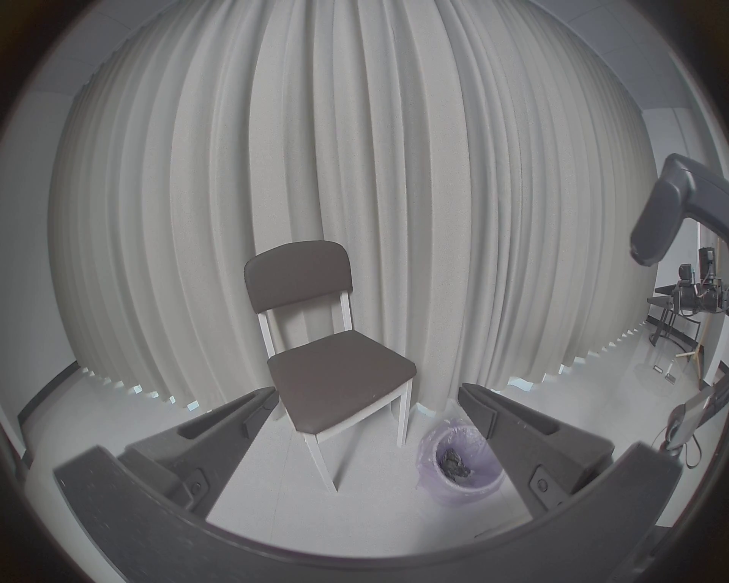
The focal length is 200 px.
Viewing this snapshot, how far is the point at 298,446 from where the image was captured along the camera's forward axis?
0.688 metres

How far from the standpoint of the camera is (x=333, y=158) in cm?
62.7

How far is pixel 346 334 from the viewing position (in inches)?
30.28

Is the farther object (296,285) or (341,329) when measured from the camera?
(341,329)

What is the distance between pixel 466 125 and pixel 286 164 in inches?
25.62

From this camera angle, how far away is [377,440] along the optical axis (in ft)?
2.382

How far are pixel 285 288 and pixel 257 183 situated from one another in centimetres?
39.3

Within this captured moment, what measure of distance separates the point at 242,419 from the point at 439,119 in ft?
2.807

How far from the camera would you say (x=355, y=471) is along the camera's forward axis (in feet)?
1.936

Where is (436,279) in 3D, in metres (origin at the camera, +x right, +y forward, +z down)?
(0.270, 0.708, -0.049)

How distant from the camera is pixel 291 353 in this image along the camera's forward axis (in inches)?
25.53

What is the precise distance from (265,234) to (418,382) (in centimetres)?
90.2

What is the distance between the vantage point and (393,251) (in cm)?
64.1

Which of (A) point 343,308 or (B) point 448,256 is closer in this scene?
(B) point 448,256

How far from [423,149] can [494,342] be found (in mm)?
773

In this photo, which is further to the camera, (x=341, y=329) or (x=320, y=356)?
(x=341, y=329)

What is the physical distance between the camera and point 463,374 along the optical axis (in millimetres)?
818

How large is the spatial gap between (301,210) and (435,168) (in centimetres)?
49.8

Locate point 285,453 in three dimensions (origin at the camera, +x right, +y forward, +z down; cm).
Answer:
(-32.8, 65.1, 67.8)

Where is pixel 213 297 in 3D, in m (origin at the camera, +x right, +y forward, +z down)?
(-0.586, 0.651, 0.017)

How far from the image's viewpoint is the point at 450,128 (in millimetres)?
508
